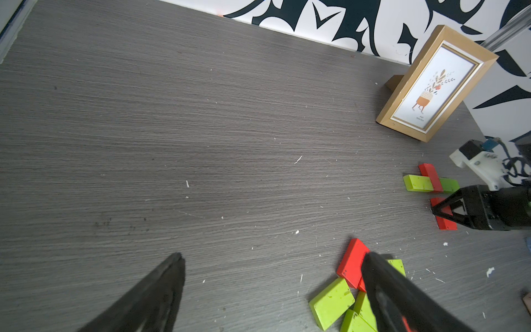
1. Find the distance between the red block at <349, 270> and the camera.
27.2 cm
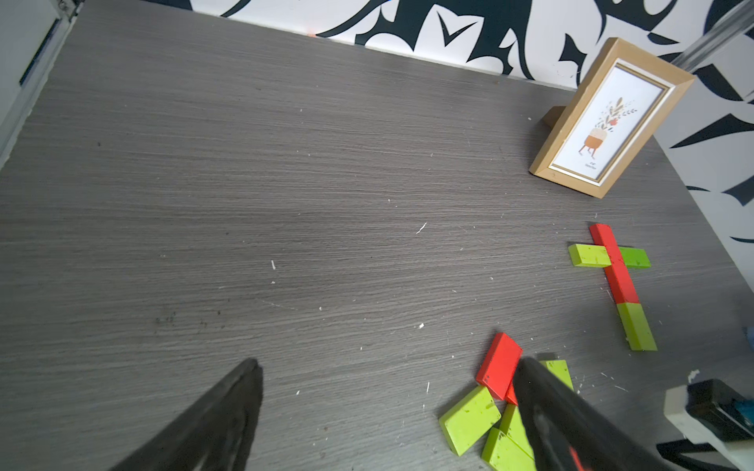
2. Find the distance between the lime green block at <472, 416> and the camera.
26.4 cm
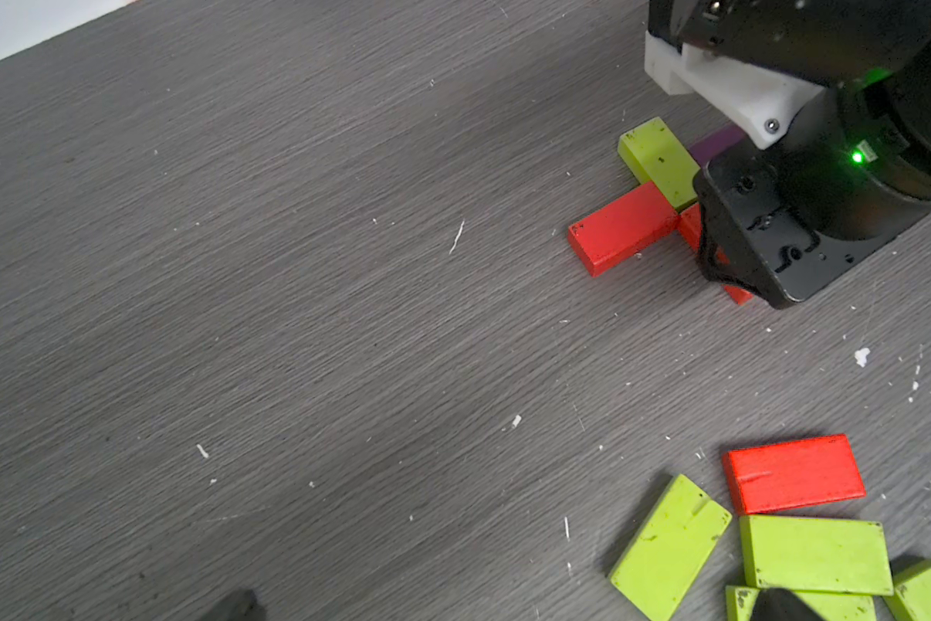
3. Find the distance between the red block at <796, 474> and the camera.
24.9 cm
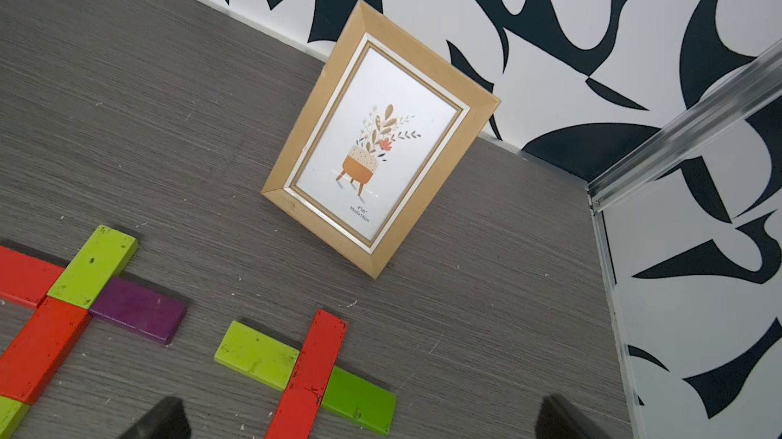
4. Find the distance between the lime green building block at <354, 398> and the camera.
29.6 cm
